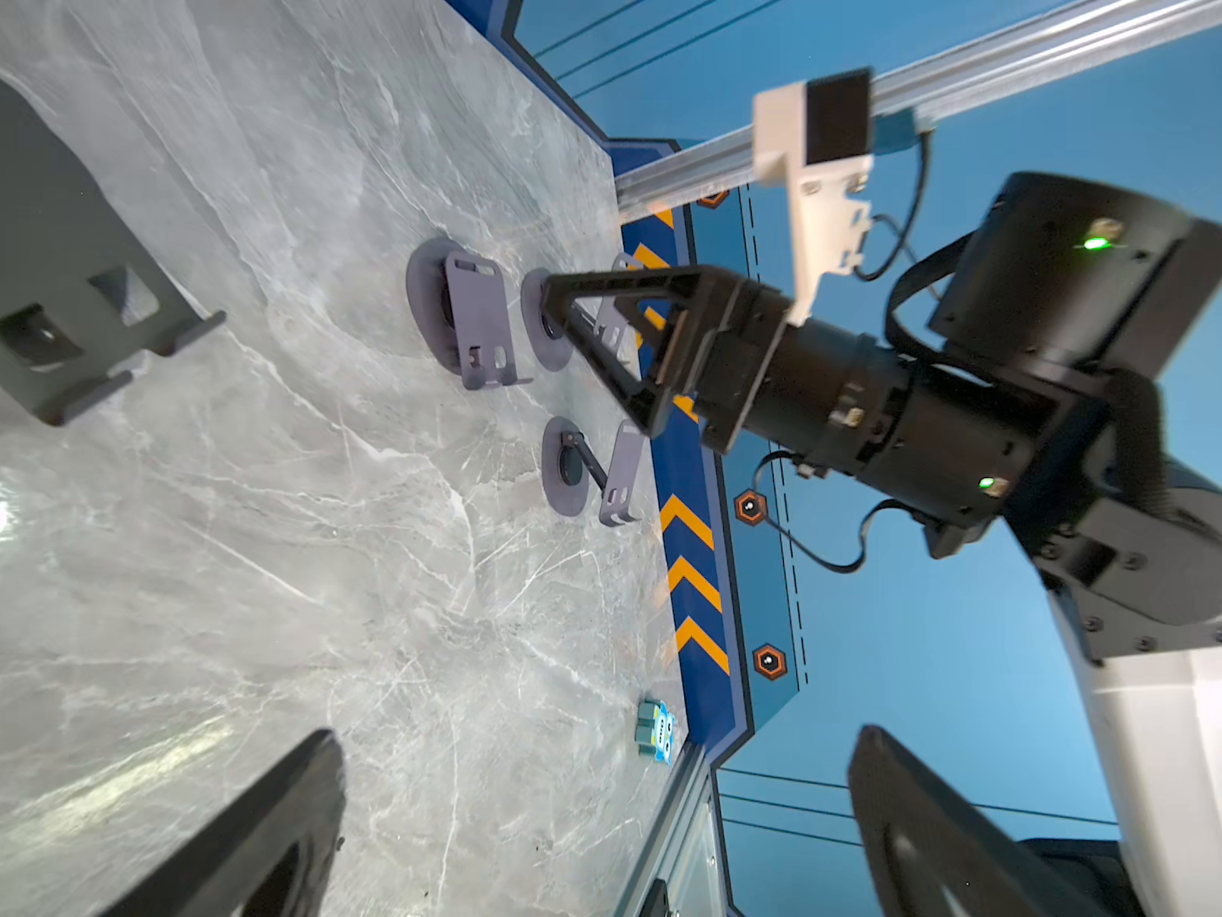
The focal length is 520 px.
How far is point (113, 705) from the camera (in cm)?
17.4
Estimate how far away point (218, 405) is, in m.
0.214
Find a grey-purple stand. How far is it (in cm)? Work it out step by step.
Position in the image: (453, 281)
Edges: (440, 238), (483, 387)
Size in pixels = √((483 − 440)² + (387 − 238)²) = 155 px
Actual size ≈ 9.8 cm
Distance from the camera = focal length × actual size ÷ size in pixels = 520 × 9.8 ÷ 155 = 32.9 cm
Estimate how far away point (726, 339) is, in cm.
21.1
